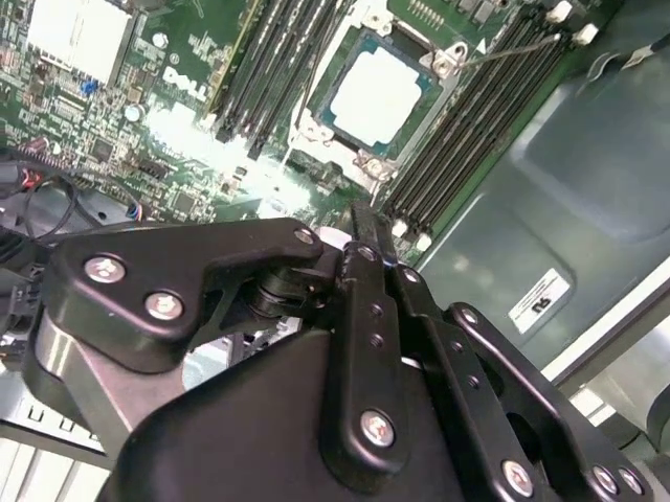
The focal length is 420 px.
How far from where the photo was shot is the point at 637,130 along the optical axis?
19.0 centimetres

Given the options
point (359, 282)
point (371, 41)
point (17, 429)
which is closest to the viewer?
point (359, 282)

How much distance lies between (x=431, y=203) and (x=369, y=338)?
0.22 metres

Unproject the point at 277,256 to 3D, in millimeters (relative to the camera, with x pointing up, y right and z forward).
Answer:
(-2, -14, 103)

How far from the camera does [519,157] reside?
0.855 ft

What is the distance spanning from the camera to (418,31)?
23.6 centimetres

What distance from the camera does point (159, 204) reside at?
0.929 feet

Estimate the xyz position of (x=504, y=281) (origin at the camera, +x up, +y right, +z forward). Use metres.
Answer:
(-0.017, 0.090, 0.218)

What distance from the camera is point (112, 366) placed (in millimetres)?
66

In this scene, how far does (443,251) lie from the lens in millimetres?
289

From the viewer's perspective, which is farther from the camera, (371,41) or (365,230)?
(371,41)

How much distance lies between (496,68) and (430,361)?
8.58 inches

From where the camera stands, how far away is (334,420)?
63 millimetres

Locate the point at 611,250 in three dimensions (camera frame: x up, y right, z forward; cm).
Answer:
(-0.1, 11.4, 16.8)

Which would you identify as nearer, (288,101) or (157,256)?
(157,256)

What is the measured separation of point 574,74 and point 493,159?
6.6 cm

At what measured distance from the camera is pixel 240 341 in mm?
260

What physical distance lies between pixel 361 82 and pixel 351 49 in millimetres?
19

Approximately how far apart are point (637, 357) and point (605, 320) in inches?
8.72

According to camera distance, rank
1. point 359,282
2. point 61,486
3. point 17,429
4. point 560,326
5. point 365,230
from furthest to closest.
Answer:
point 61,486 → point 17,429 → point 560,326 → point 365,230 → point 359,282

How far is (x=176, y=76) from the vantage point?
245mm

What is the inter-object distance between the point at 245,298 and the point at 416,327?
1.78 inches

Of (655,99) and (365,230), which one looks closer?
(365,230)
